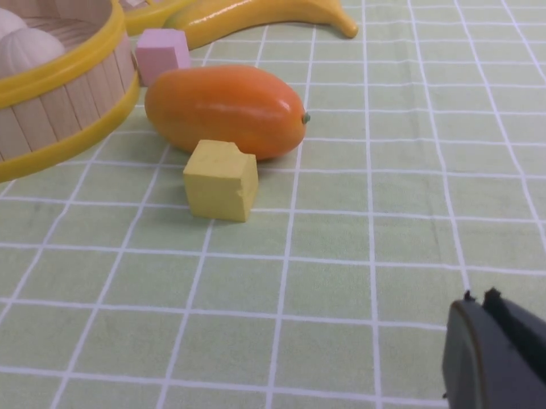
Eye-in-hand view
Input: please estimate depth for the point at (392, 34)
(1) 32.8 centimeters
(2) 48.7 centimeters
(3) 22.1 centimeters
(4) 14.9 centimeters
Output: 2
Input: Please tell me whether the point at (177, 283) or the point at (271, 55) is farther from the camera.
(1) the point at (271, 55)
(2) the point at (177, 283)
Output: 1
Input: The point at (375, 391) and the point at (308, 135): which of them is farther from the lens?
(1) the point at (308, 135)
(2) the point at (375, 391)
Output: 1
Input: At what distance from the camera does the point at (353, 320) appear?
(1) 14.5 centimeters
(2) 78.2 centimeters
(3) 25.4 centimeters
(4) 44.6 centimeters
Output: 3
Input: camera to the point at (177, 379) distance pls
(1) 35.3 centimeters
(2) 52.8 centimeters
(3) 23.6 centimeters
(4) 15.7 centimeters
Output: 3
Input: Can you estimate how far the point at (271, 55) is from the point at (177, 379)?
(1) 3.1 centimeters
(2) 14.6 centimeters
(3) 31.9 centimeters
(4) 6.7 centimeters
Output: 3
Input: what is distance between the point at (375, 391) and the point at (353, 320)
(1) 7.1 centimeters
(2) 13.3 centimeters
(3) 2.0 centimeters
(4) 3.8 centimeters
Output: 4
